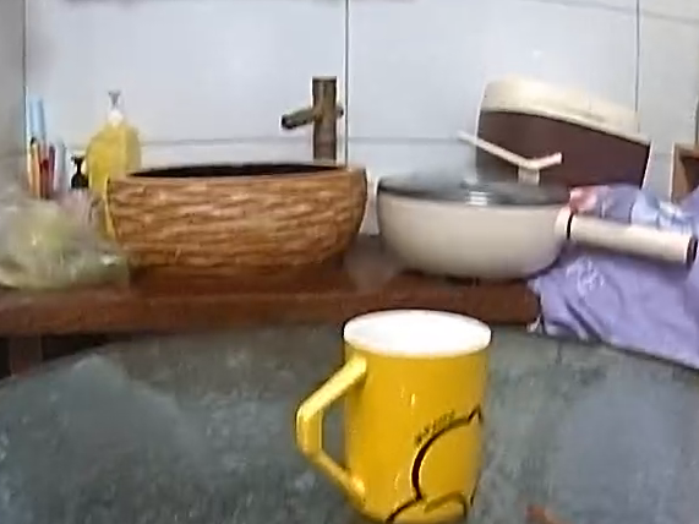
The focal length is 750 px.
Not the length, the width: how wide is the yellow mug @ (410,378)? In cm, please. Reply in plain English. The breadth of the yellow mug @ (410,378) is about 10.4 cm.
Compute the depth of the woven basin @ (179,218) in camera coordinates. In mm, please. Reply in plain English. The camera sees the woven basin @ (179,218) at a depth of 956 mm.
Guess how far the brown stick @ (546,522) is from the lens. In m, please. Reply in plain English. The range from the camera to the brown stick @ (546,522) is 0.424 m.
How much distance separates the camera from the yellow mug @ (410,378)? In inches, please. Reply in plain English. The yellow mug @ (410,378) lies at roughly 15.8 in from the camera.
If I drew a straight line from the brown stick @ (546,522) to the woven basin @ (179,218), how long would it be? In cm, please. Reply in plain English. The woven basin @ (179,218) lies at a distance from the brown stick @ (546,522) of about 68.1 cm.
